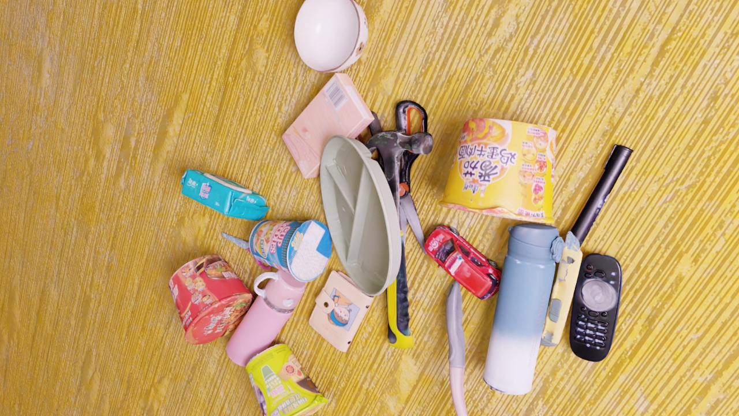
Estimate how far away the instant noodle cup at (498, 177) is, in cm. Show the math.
Edge pixels: (446, 181), (554, 181)
Physical size parallel to the image plane ≈ 12.9 cm
Size in the image = 554 - 446 = 108 px
Focal length ≈ 530 px
Distance from the camera = focal length * physical size / size in the image = 530 * 12.9 / 108 = 63.3 cm
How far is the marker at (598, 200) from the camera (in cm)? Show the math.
Edge pixels: (624, 146), (576, 238)
Physical size parallel to the image plane ≈ 12.4 cm
Size in the image = sqrt((624 - 576)^2 + (238 - 146)^2) = 104 px
Distance from the camera = focal length * physical size / size in the image = 530 * 12.4 / 104 = 63.2 cm
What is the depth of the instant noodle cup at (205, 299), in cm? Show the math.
Edge pixels: (197, 257), (224, 335)
Physical size parallel to the image plane ≈ 14.6 cm
Size in the image = sqrt((224 - 197)^2 + (335 - 257)^2) = 83 px
Distance from the camera = focal length * physical size / size in the image = 530 * 14.6 / 83 = 93.2 cm
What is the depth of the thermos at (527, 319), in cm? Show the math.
Edge pixels: (538, 223), (507, 394)
Physical size parallel to the image plane ≈ 22.1 cm
Size in the image = sqrt((538 - 507)^2 + (394 - 223)^2) = 174 px
Distance from the camera = focal length * physical size / size in the image = 530 * 22.1 / 174 = 67.3 cm
